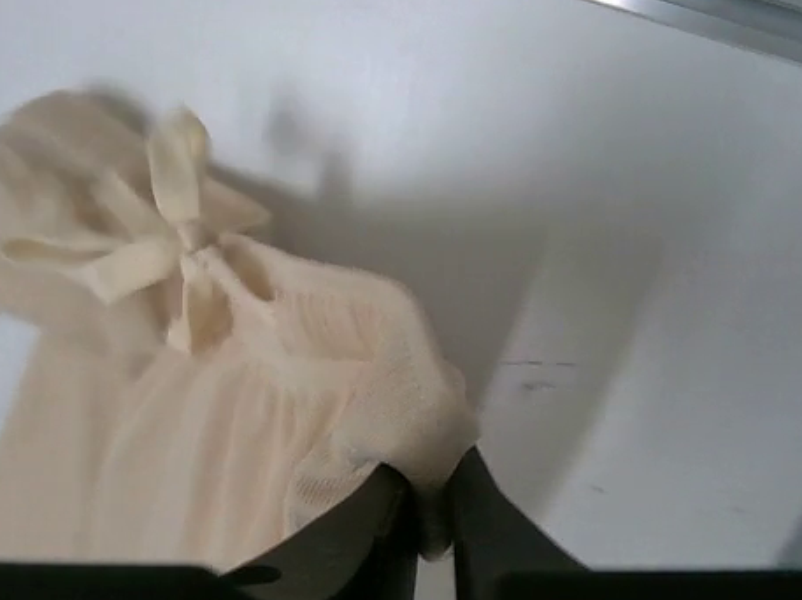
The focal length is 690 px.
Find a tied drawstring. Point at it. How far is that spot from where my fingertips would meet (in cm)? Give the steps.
Where the fingertips would meet: at (436, 450), depth ~ 14.9 cm
Tied drawstring: at (167, 232), depth ~ 26.9 cm
Ahead = object depth - fingertip depth = 26.9 - 14.9 = 12.0 cm
Right of the fingertips ~ -11.1 cm
Down from the fingertips ~ -7.2 cm
Distance = sqrt(ahead**2 + right**2 + down**2) = sqrt(12.0**2 + (-11.1)**2 + (-7.2)**2) = 17.9 cm
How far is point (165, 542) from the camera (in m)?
0.335
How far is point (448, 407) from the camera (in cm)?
13.0
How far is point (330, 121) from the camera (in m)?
0.268
